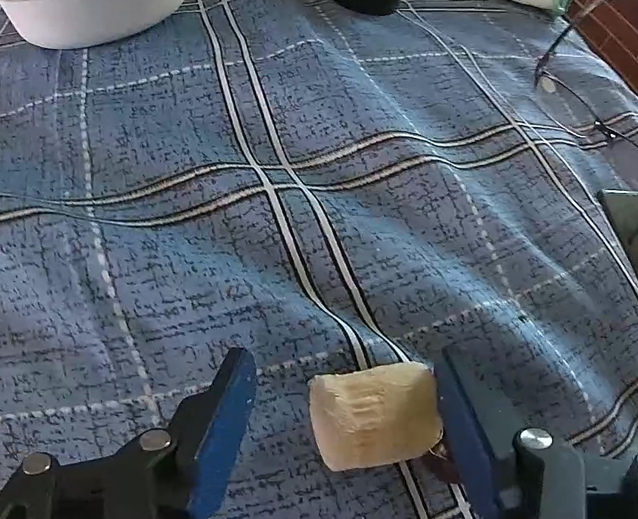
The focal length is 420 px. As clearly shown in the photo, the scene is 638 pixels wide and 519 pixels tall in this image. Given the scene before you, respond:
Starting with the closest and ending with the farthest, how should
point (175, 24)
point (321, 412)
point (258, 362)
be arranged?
point (321, 412)
point (258, 362)
point (175, 24)

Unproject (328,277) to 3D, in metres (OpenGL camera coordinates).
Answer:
(0.003, -0.006, -0.154)

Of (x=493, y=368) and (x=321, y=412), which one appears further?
(x=493, y=368)

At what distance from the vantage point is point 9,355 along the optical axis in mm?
117

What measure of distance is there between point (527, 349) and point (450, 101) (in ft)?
0.48

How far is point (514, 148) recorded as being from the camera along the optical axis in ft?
0.69

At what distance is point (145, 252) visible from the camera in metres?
0.14

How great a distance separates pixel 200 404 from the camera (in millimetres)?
88

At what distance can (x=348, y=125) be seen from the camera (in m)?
0.19

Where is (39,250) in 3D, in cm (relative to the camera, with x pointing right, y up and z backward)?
(-9.7, 0.2, -12.3)

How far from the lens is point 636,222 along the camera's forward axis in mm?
206

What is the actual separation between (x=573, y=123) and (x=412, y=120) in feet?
0.45

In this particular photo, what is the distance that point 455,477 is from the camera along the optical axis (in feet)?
0.41

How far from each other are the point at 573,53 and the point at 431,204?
0.26 m

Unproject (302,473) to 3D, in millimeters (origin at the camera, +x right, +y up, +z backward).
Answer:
(-6, -68, -122)

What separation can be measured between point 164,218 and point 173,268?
0.087ft

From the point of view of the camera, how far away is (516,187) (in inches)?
7.76

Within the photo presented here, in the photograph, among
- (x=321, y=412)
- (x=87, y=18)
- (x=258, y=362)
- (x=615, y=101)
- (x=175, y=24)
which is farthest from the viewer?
(x=615, y=101)

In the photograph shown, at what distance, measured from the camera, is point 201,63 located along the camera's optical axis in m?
0.20

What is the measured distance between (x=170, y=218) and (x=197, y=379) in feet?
0.20

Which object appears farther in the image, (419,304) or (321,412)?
(419,304)

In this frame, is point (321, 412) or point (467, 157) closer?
point (321, 412)

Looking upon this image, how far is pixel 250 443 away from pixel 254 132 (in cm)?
12.8
